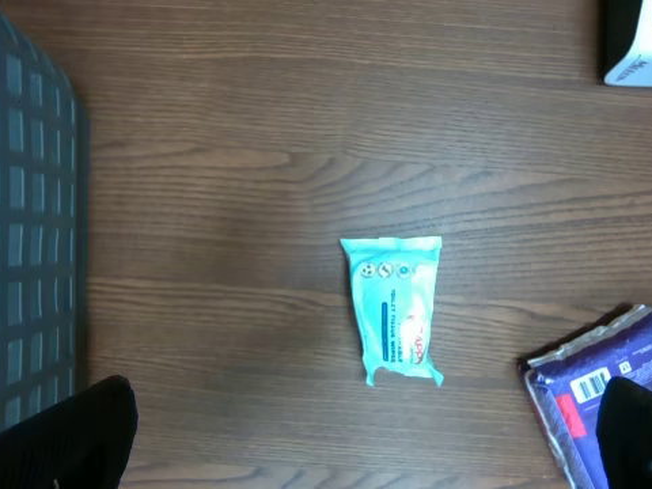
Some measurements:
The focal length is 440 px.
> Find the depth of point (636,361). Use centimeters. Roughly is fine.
The depth is 34 centimeters.
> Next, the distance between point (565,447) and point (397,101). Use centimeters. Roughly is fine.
I get 34 centimeters.
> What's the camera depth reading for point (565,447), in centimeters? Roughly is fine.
Close to 36 centimeters.
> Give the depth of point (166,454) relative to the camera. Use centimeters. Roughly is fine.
Around 40 centimeters.
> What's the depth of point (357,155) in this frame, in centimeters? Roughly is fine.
I'd estimate 40 centimeters.
